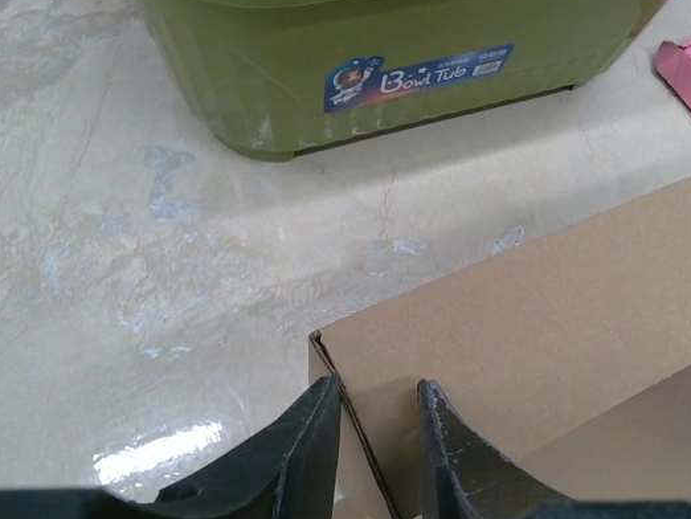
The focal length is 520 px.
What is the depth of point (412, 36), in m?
0.263
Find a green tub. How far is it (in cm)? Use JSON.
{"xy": [287, 66], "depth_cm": 25.3}
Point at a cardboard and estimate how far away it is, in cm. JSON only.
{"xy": [650, 448], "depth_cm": 34.8}
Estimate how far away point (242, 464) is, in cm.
8.5
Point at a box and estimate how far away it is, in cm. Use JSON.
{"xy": [544, 335], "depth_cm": 16.1}
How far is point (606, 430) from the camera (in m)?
0.345
